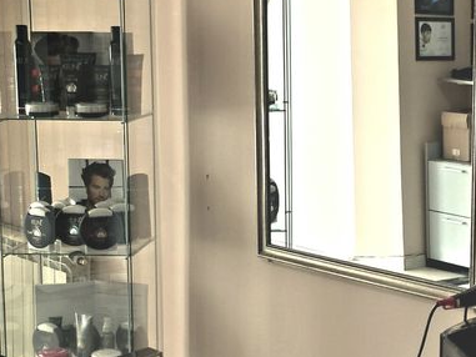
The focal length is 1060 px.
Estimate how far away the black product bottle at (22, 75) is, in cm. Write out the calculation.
Edges: (20, 24), (24, 114)
Actual size ≈ 27.8 cm
Apparent size = √((24 − 20)² + (114 − 24)²) = 90 px
Depth = focal length × actual size ÷ apparent size = 1060 × 27.8 ÷ 90 = 327.4 cm
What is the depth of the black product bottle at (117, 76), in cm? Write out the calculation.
Edges: (116, 25), (117, 116)
Actual size ≈ 27.9 cm
Apparent size = √((117 − 116)² + (116 − 25)²) = 91 px
Depth = focal length × actual size ÷ apparent size = 1060 × 27.9 ÷ 91 = 325.0 cm
